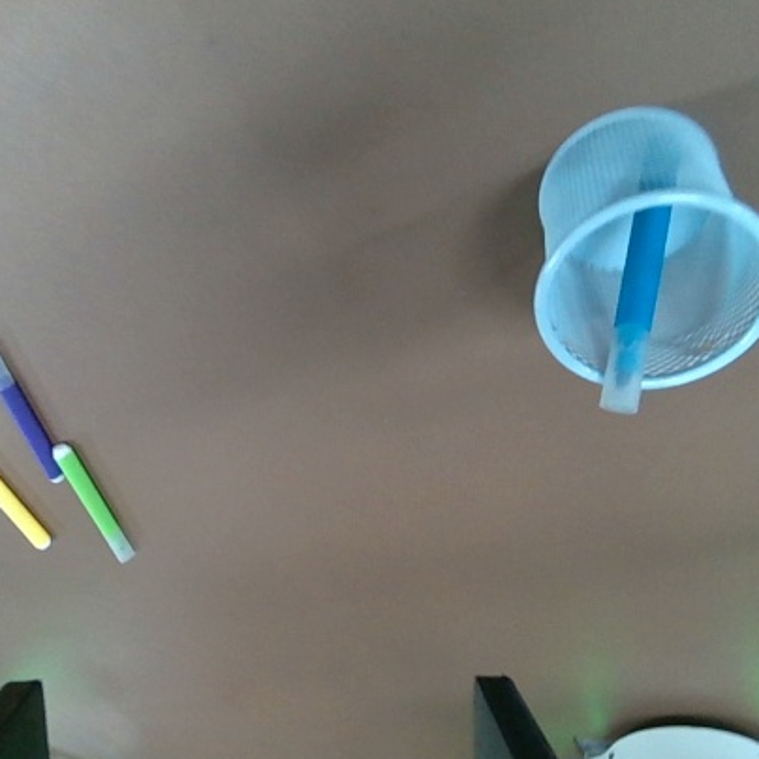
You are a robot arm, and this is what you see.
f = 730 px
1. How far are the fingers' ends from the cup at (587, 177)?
255 mm
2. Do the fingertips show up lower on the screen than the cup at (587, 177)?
yes
